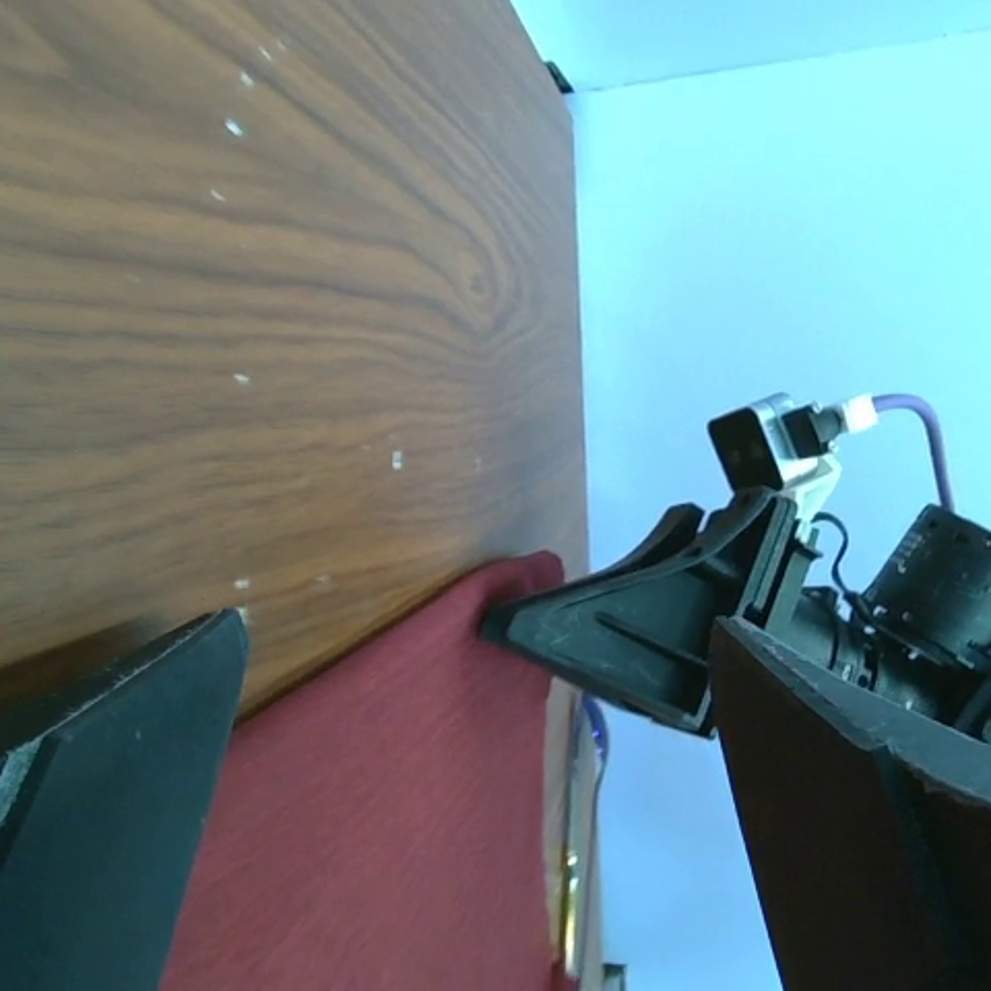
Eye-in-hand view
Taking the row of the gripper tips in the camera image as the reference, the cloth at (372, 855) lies below it.
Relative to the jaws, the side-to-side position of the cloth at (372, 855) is 34 mm to the left.
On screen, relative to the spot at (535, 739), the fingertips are higher.
